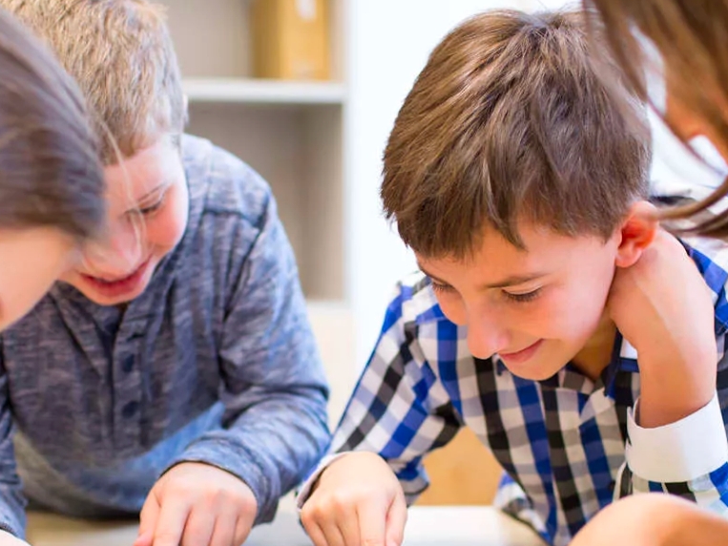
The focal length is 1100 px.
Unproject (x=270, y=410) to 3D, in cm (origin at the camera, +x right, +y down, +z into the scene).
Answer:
(-10, 14, 115)

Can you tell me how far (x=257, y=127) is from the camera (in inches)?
92.0

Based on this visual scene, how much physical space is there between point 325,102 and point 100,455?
39.4 inches

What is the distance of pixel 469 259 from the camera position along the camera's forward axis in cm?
91

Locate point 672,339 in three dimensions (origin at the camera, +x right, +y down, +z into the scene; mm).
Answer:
(259, 56, 933)

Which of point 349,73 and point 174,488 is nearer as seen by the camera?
point 174,488

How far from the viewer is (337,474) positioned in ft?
3.44

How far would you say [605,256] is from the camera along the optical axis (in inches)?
37.2

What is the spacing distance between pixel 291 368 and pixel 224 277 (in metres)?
0.12

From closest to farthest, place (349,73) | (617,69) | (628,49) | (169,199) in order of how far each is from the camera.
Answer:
(628,49)
(617,69)
(169,199)
(349,73)

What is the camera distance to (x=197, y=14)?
2288 millimetres

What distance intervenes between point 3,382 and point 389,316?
41 centimetres

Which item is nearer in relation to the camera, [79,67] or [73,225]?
[73,225]

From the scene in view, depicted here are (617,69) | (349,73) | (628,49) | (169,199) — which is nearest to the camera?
(628,49)

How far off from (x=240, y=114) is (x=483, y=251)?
59.0 inches

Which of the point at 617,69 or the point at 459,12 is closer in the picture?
the point at 617,69

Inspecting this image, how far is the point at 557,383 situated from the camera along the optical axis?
3.59ft

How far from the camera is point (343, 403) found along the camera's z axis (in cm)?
208

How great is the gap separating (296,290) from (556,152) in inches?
17.0

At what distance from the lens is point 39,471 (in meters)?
1.29

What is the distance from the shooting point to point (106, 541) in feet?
3.57

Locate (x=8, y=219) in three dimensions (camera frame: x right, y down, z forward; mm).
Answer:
(-202, -31, 622)

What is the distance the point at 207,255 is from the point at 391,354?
0.22 metres
